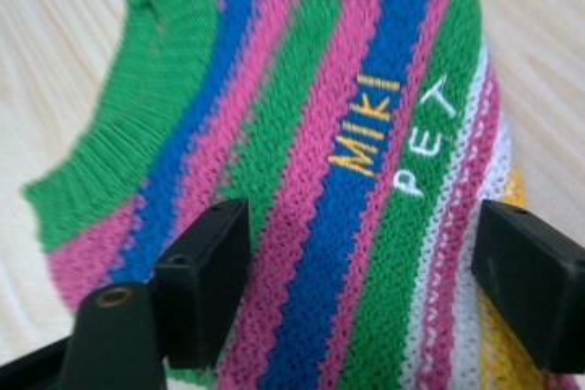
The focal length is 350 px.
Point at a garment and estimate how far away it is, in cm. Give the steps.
Position in the image: (307, 106)
Edges: (26, 194), (520, 194)
Size in the image = 520 - 26 = 494 px
Physical size ≈ 14.3 cm
Distance = focal length · physical size / size in the image = 350 · 14.3 / 494 = 10.1 cm
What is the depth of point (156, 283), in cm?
6.1
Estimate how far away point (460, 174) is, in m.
0.087
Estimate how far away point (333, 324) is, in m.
0.083
